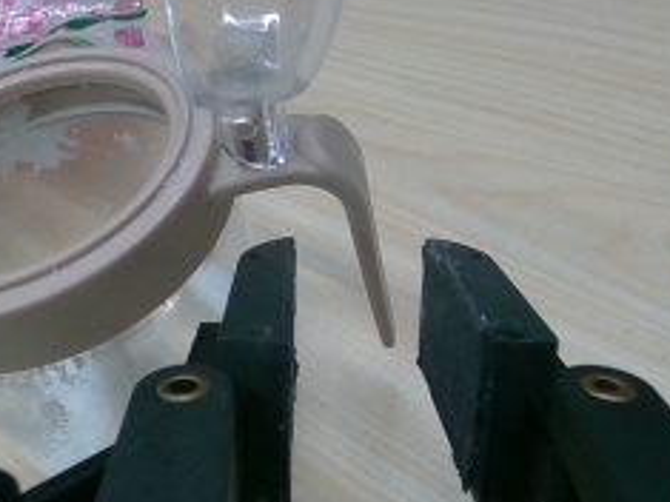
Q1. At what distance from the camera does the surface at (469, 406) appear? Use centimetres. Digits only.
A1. 8.3

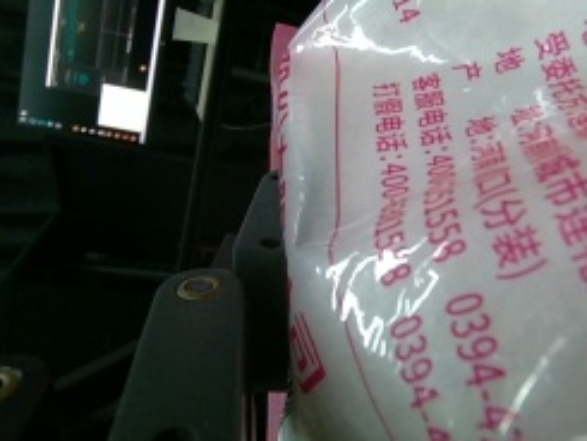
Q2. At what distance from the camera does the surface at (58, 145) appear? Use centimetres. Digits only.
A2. 184.8

